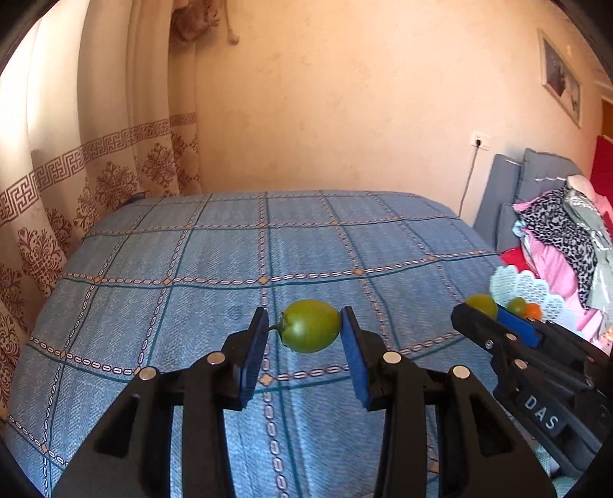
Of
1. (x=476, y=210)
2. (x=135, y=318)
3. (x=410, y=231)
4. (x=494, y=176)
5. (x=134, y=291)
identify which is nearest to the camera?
(x=135, y=318)

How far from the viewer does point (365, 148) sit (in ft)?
3.38

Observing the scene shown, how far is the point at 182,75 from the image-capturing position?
2.194 feet

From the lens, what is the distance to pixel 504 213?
1.04m

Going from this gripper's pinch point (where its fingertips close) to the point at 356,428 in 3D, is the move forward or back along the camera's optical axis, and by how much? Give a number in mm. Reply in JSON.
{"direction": "forward", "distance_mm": 22}

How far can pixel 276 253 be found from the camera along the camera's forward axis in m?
0.33

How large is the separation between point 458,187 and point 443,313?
1.29 metres

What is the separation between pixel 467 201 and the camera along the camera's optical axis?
48.57 inches

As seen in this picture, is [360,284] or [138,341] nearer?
[138,341]

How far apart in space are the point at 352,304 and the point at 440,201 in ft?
4.20

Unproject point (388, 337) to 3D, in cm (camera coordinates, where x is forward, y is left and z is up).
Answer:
(23.0, -9.1, -9.1)

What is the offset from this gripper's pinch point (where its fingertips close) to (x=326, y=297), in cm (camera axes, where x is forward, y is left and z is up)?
(14.3, -2.7, -1.8)

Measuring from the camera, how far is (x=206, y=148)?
95.2 cm

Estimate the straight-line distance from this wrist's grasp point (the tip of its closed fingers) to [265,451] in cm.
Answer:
12.5

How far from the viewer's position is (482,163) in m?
1.07

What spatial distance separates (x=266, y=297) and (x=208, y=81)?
39.97 inches

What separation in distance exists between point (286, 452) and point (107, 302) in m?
0.27

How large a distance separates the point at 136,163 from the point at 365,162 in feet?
3.21

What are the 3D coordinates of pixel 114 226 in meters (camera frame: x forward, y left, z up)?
(0.353, 0.374, 0.053)

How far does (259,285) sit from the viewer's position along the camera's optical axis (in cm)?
28.2

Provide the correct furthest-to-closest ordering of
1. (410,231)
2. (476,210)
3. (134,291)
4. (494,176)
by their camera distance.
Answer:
(476,210) → (494,176) → (410,231) → (134,291)

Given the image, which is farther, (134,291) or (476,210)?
(476,210)

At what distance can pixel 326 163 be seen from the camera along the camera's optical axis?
1063 mm

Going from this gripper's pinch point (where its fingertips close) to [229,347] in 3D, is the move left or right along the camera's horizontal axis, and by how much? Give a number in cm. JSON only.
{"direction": "left", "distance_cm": 2.8}

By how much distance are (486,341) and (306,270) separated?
23.5 cm

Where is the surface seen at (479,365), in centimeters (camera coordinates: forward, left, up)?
(18.7, -19.9, -12.6)
